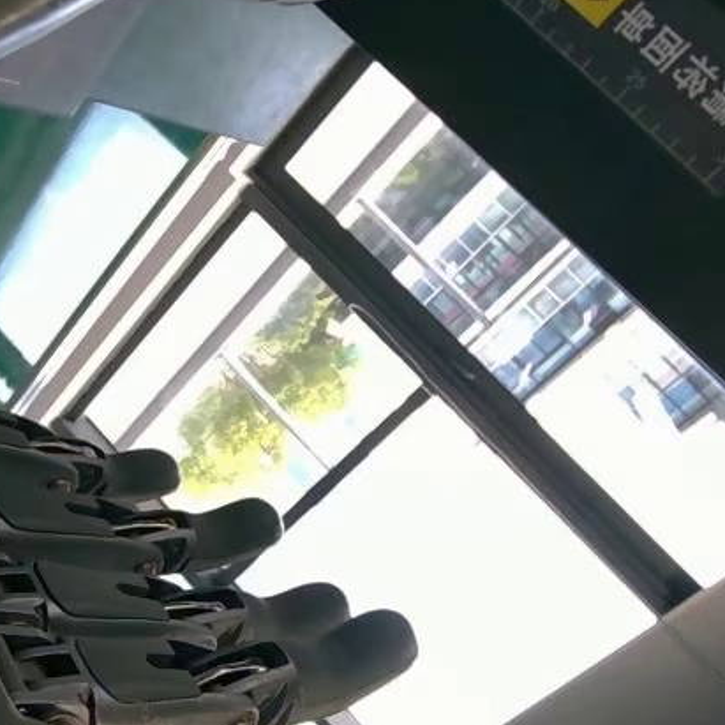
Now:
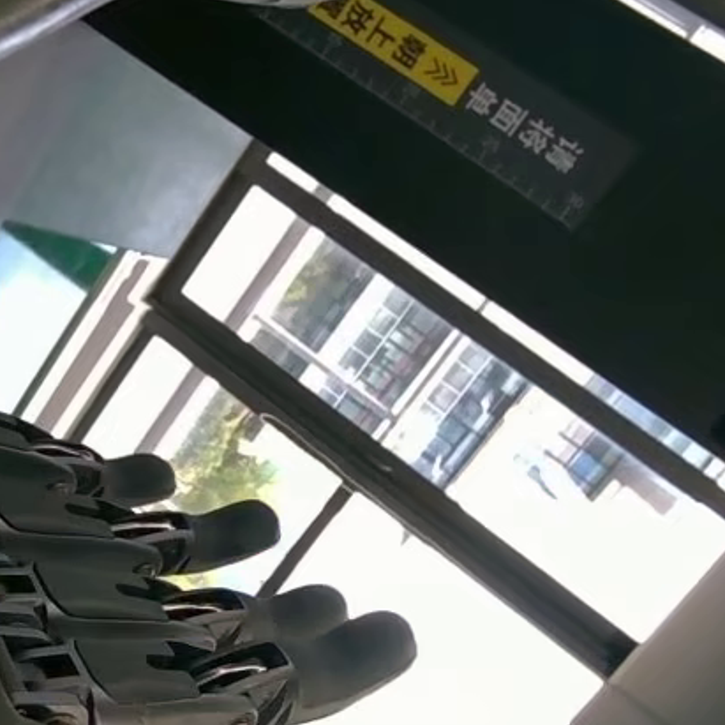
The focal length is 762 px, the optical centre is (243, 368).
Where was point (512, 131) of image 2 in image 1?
[665, 66]
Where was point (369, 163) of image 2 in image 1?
[485, 87]
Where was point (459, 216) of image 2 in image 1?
[581, 163]
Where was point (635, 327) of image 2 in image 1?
out of view
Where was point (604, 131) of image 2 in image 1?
out of view
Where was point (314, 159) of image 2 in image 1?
[422, 76]
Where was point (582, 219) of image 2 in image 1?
out of view
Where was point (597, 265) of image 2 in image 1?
out of view
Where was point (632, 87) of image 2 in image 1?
out of view
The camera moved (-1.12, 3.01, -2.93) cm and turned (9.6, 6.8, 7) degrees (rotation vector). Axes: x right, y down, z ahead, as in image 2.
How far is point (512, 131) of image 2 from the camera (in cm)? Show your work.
In image 1: (665, 66)
Lens distortion: small
Corrected for the turn = (665, 66) rotated by (-9.6, -6.8, -7) degrees = (508, 179)
Shift in y = 179 - 131 = 48 px
Pixels from centre = 179 - 368 = -189 px
Depth = (focal length × move down - pixels from centre × move ahead) / shift = (762 × 3.01 - (-189) × (-2.93)) / 48 = (2293.62 - 553.77) / 48 = 1739.85 / 48 = 36.2 cm
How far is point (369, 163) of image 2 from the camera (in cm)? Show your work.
In image 1: (485, 87)
Lens distortion: small
Corrected for the turn = (485, 87) rotated by (-9.6, -6.8, -7) degrees = (354, 210)
Shift in y = 210 - 163 = 47 px
Pixels from centre = 210 - 368 = -158 px
Depth = (focal length × move down - pixels from centre × move ahead) / shift = (762 × 3.01 - (-158) × (-2.93)) / 47 = (2293.62 - 462.94) / 47 = 1830.68 / 47 = 39.0 cm
